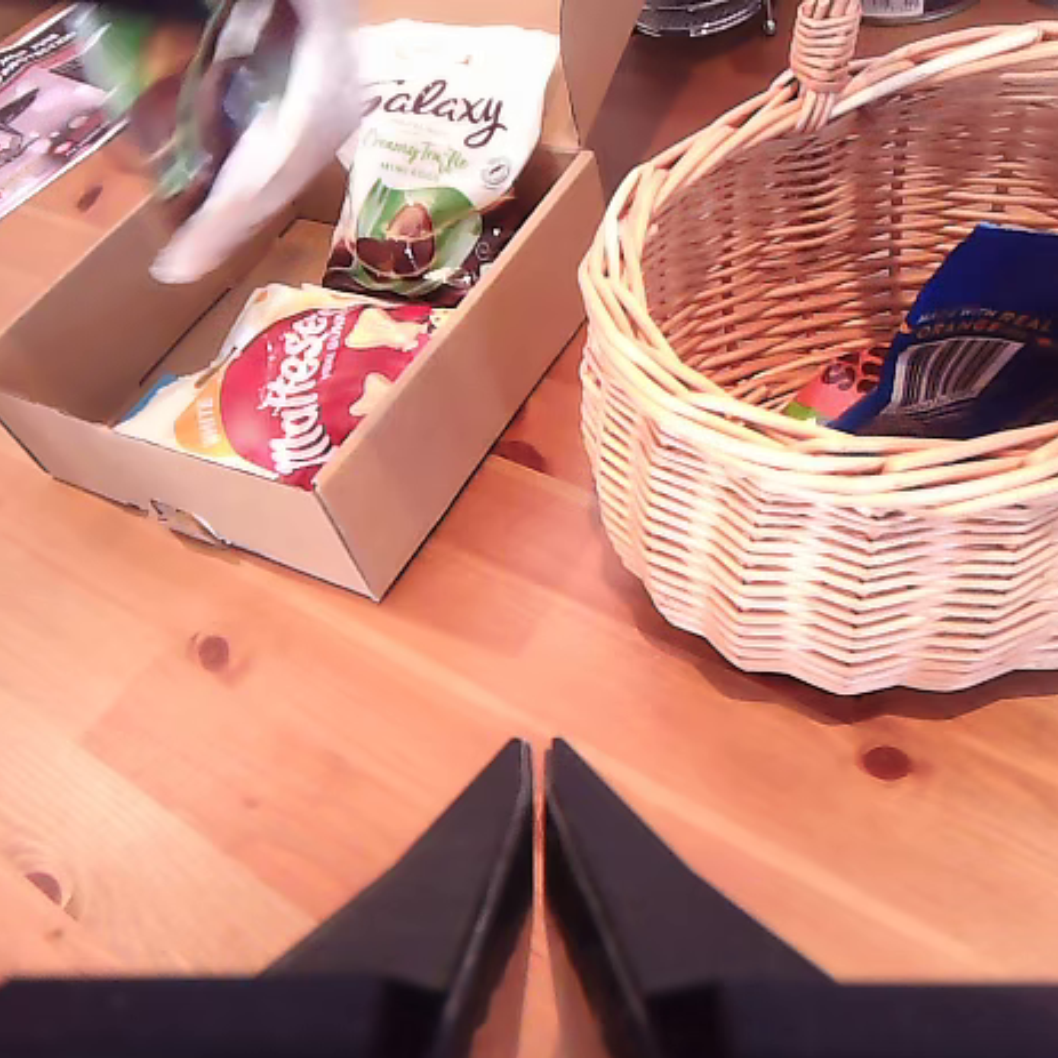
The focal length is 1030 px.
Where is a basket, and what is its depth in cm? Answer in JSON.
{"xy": [853, 565], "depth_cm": 26.0}
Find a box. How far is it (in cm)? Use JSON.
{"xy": [71, 366], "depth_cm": 47.3}
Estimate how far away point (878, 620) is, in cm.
27.7
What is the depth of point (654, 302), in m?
0.348
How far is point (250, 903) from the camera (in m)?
0.337
